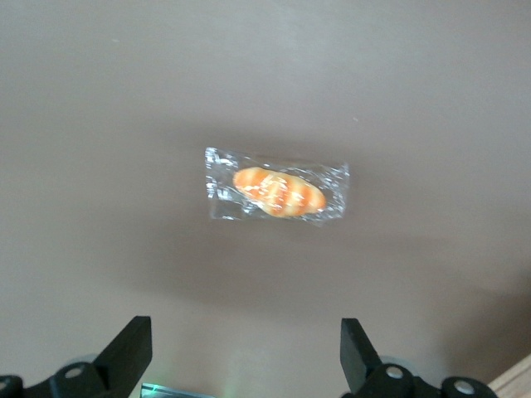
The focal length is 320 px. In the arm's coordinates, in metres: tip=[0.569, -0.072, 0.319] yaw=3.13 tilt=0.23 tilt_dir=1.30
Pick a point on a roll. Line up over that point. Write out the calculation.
Roll: at (278, 191)
Going straight down, the gripper lands at: (270, 157)
Gap right in the picture ~ 0.011 m
Gap up in the picture ~ -0.039 m
Picture right, in the arm's axes = (cos(yaw), sin(yaw)) = (cos(3.13), sin(3.13)) = (-1.000, 0.012)
Picture up, in the arm's axes = (-sin(yaw), cos(yaw)) = (-0.012, -1.000)
Move = gap right * picture right + gap up * picture up = 0.011 * (-1.000, 0.012) + (-0.039) * (-0.012, -1.000) = (-0.011, 0.039) m
Target = tip + move = (0.569, -0.072) + (-0.011, 0.039) = (0.558, -0.033) m
Length of the move = sqrt((-0.011)**2 + 0.039**2) = 0.041 m
Lined up to begin with (within 0.02 m)? 0.041 >= 0.02, so no
